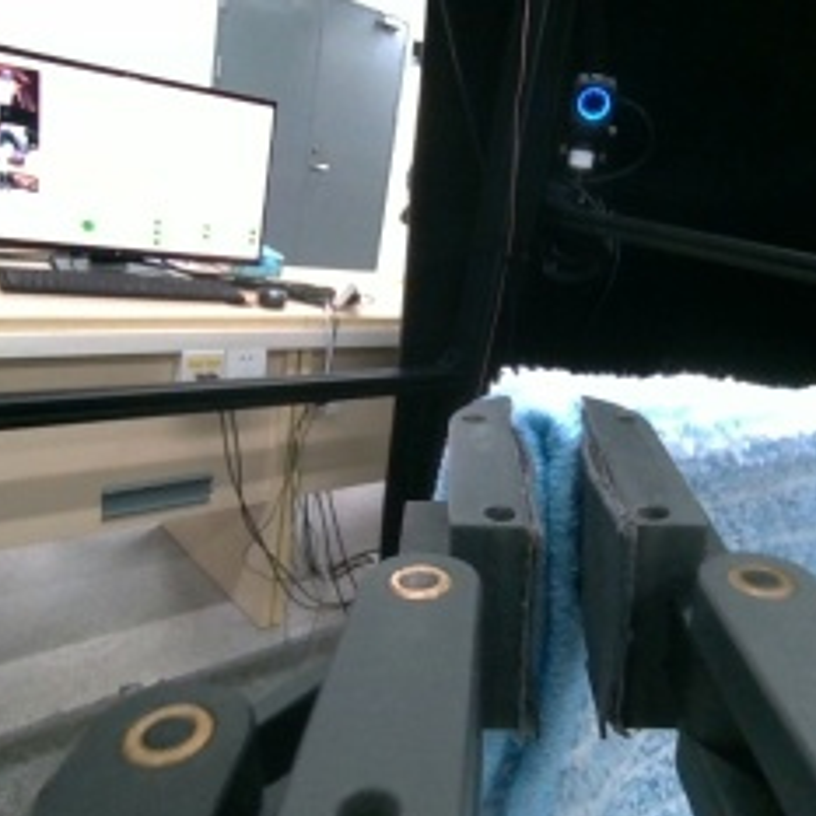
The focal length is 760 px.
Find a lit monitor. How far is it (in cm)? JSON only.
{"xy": [96, 148], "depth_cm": 147.1}
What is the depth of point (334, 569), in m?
1.976
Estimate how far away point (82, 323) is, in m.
1.254
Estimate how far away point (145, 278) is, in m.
1.530
